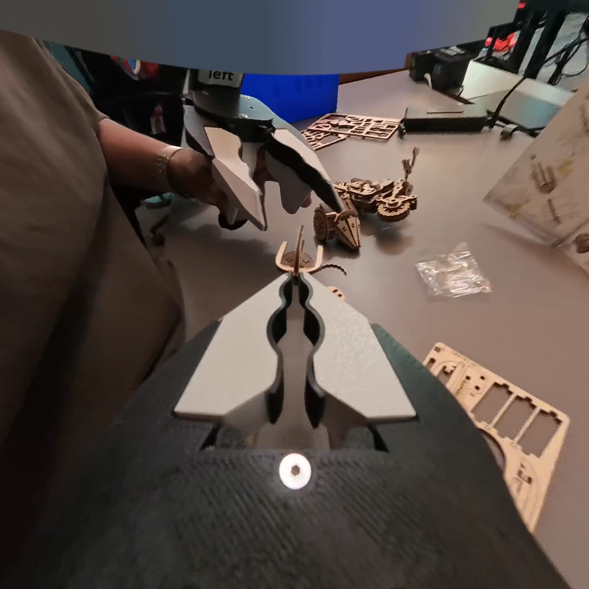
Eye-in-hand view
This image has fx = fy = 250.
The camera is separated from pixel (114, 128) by 0.32 m.
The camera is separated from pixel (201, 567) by 0.04 m.
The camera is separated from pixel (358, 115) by 0.54 m.
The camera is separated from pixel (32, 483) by 0.14 m.
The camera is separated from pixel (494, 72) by 0.59 m.
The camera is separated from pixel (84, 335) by 0.18 m.
